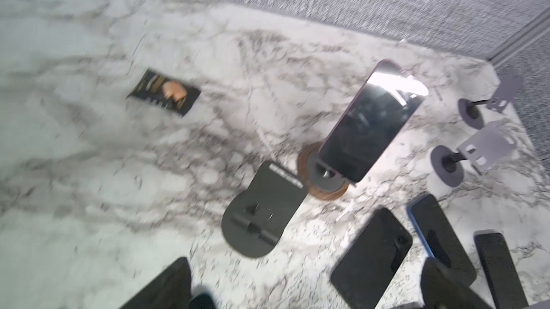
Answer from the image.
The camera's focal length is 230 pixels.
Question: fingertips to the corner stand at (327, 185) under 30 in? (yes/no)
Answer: Yes.

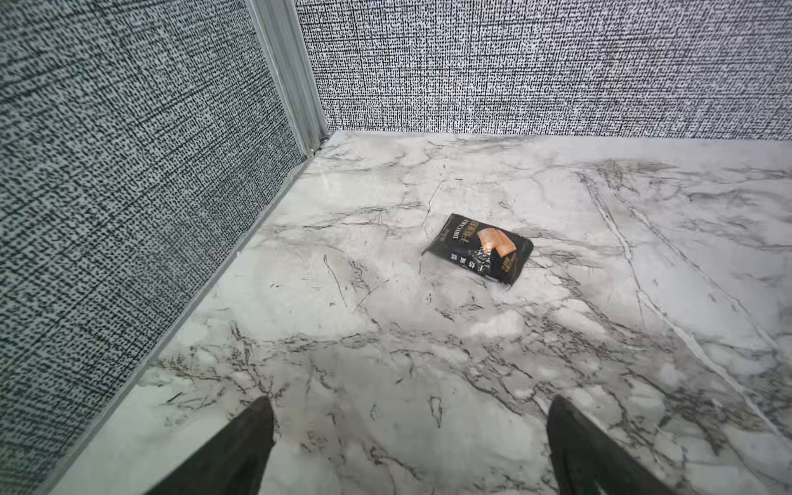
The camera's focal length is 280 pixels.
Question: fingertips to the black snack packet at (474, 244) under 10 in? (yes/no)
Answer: Yes.

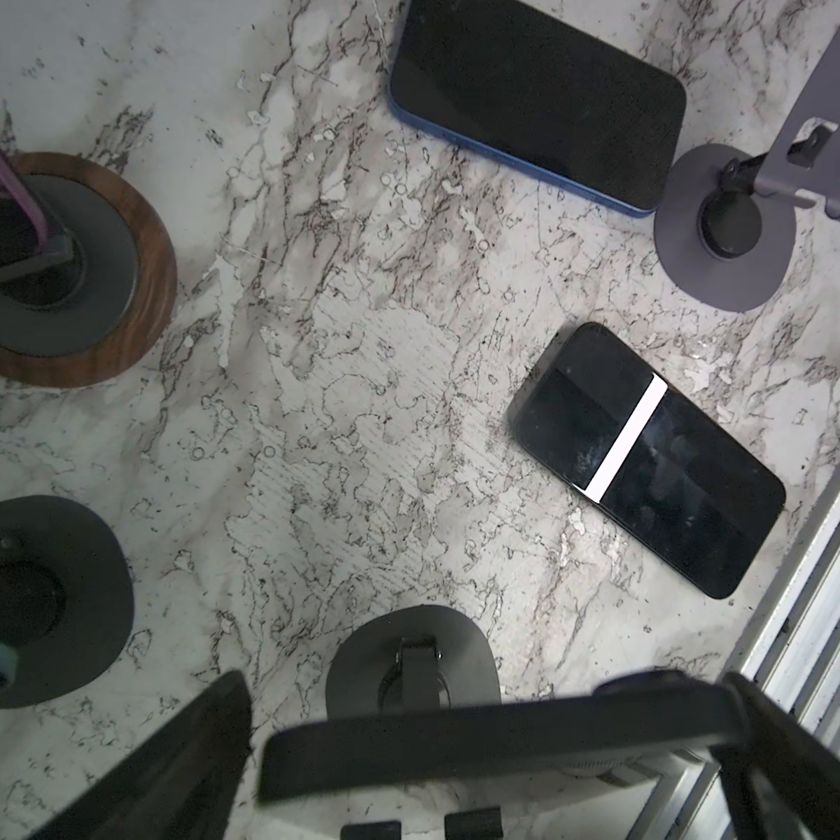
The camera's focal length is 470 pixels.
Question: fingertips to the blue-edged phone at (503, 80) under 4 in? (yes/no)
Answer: No.

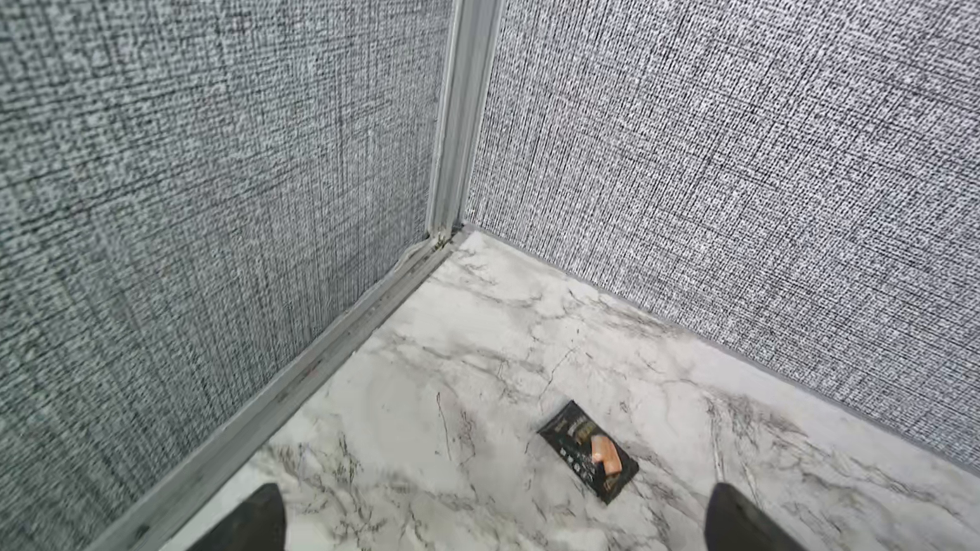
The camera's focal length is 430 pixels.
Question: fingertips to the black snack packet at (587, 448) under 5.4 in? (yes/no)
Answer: No.

